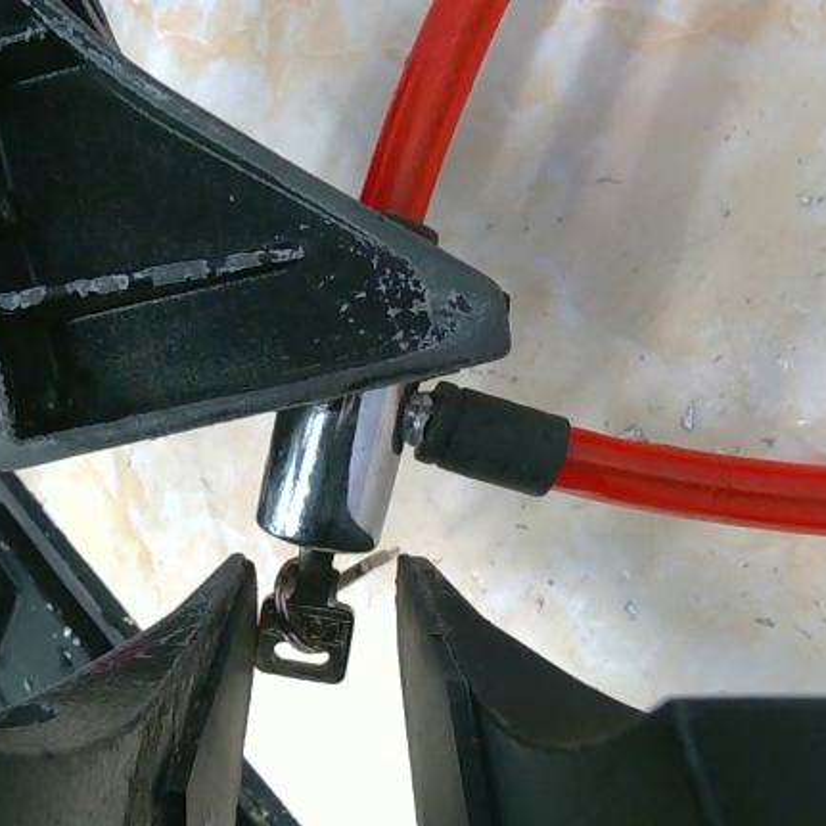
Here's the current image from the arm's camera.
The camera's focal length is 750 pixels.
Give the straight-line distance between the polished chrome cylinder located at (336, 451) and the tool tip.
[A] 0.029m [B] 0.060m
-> A
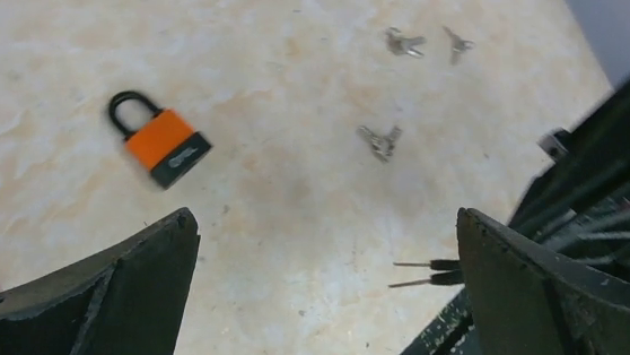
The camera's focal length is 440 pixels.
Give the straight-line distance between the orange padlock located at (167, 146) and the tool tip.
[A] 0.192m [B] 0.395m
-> A
